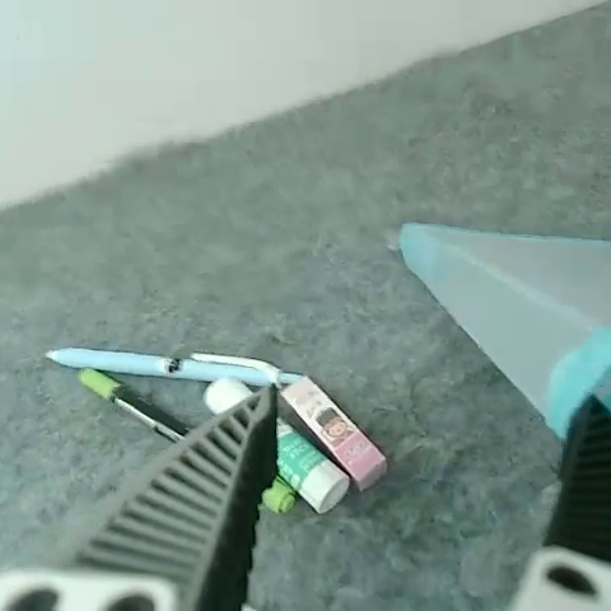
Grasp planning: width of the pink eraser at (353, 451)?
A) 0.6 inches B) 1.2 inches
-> A
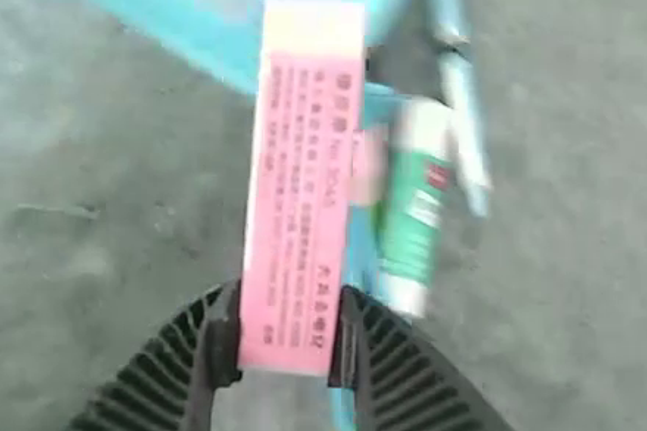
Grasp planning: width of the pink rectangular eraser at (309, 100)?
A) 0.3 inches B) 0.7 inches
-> B
